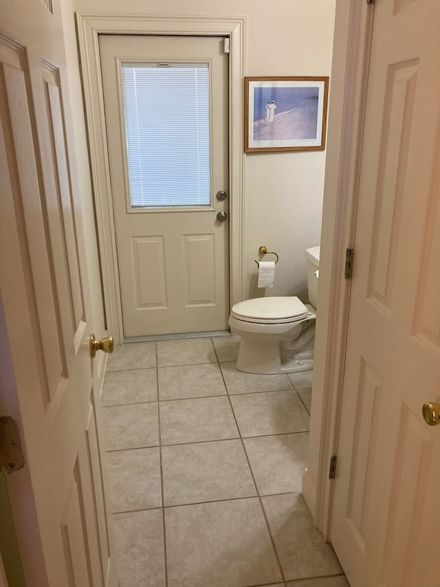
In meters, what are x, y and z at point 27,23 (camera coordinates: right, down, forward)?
(-0.32, -0.45, 0.75)

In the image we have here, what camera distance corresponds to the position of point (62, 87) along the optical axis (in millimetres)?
1042

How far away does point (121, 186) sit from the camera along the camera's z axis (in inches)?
122

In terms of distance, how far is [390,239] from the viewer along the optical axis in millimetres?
1146

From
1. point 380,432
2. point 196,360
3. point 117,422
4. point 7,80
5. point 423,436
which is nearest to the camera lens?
point 7,80

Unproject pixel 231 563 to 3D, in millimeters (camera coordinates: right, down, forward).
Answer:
(41, 969, 1631)

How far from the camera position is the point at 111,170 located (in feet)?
9.99

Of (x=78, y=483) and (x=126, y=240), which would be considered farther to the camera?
(x=126, y=240)

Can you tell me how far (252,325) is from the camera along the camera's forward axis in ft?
9.02

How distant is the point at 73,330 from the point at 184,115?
232cm

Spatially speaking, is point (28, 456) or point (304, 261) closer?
point (28, 456)

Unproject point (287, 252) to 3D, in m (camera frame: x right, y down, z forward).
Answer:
(0.49, -0.30, 3.34)

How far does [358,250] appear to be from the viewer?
4.39 ft

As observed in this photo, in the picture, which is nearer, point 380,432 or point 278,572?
point 380,432

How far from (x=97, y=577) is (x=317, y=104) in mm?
2888

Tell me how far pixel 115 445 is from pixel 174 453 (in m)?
0.31

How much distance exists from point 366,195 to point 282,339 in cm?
168

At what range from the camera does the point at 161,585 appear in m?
1.55

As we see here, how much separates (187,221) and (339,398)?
2.00 metres

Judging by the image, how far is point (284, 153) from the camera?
122 inches

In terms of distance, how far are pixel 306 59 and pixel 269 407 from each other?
220cm

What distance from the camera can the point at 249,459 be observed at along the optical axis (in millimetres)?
2143

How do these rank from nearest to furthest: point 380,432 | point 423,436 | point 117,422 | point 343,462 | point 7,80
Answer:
1. point 7,80
2. point 423,436
3. point 380,432
4. point 343,462
5. point 117,422
